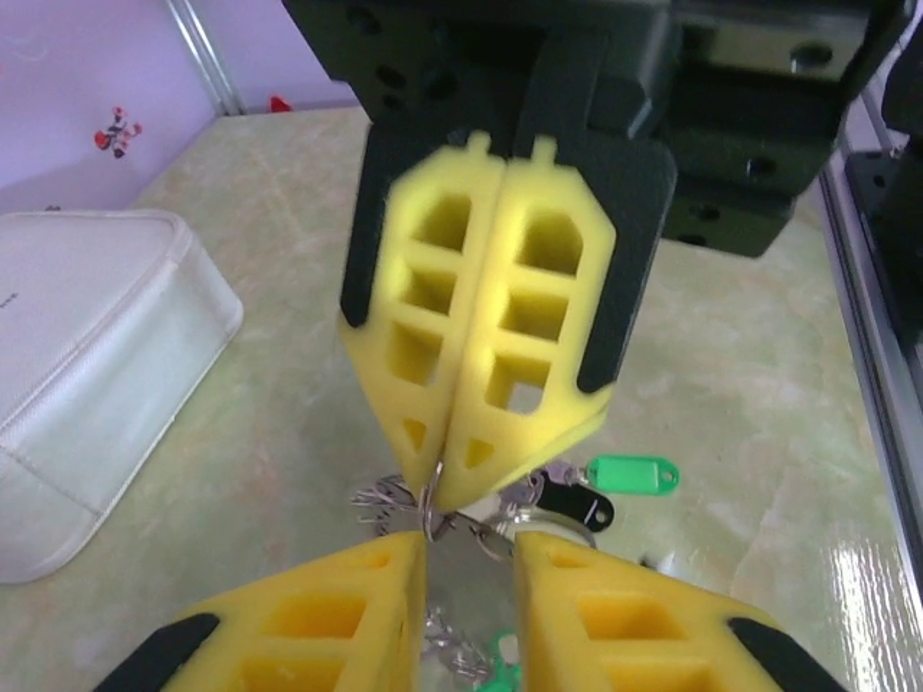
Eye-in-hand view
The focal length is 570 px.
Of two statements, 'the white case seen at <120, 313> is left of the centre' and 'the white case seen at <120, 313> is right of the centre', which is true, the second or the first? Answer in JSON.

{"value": "the first"}

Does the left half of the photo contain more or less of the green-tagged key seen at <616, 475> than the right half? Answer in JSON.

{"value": "less"}

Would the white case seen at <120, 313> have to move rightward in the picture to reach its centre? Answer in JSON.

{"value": "yes"}

